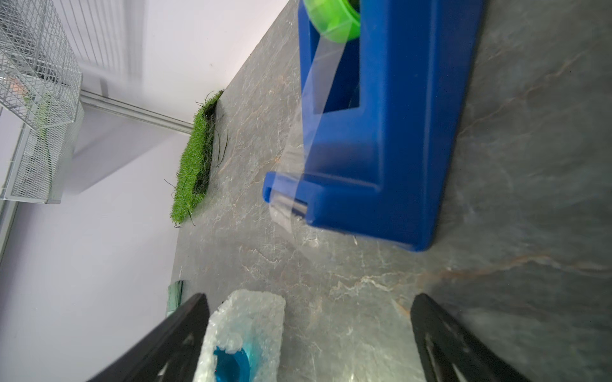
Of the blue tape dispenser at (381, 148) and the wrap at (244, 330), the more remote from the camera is the wrap.
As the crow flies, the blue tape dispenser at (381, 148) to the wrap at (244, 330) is 16.0 cm.
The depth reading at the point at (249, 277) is 24.9 cm.
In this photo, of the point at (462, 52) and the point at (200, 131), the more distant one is the point at (200, 131).
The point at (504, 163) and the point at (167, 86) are 69.9 cm apart.
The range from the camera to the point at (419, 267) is 10.2 cm.
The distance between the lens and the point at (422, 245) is 8.9 cm.
